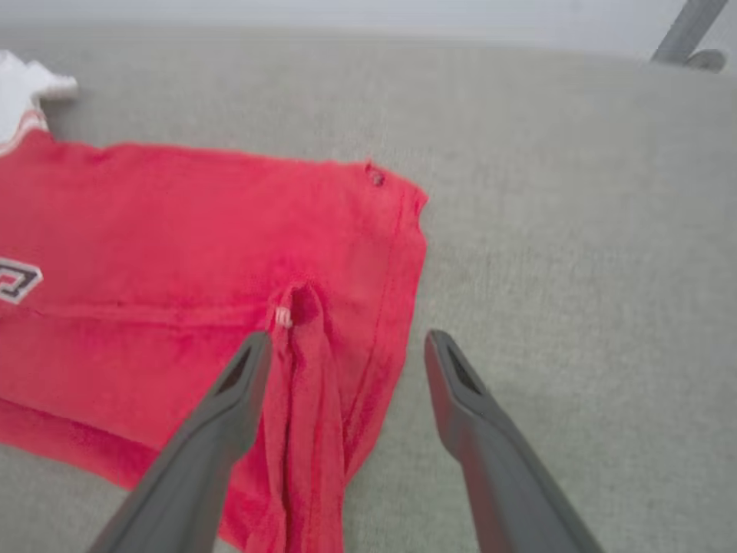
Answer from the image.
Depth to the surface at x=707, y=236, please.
~229 mm
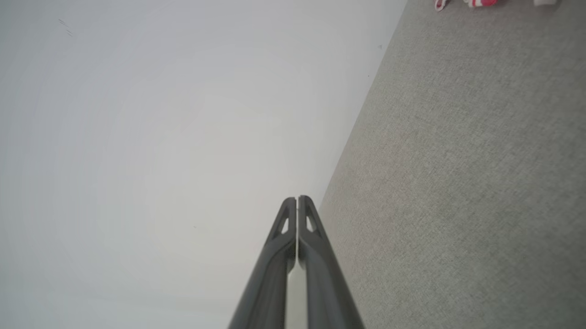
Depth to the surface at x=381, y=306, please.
~216 mm
